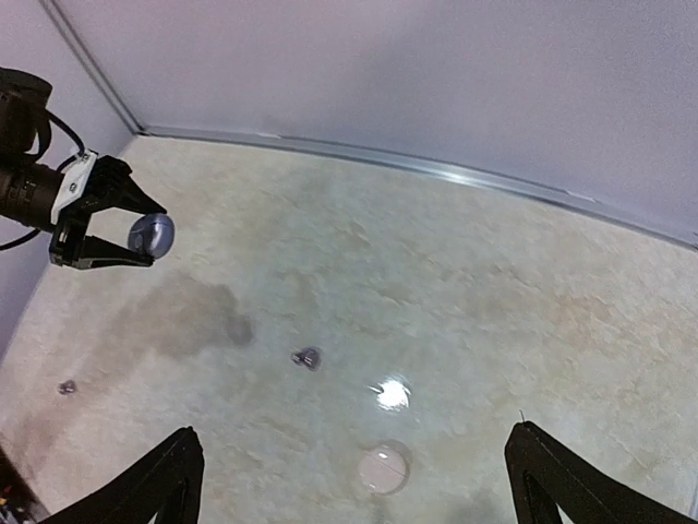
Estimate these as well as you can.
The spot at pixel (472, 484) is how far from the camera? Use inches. 12.5in.
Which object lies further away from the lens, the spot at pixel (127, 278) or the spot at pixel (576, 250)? The spot at pixel (127, 278).
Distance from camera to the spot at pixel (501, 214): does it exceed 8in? Yes.
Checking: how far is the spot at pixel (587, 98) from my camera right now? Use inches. 13.2in.
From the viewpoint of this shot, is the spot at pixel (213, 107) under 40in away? Yes.
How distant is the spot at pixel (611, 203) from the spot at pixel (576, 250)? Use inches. 4.7in.
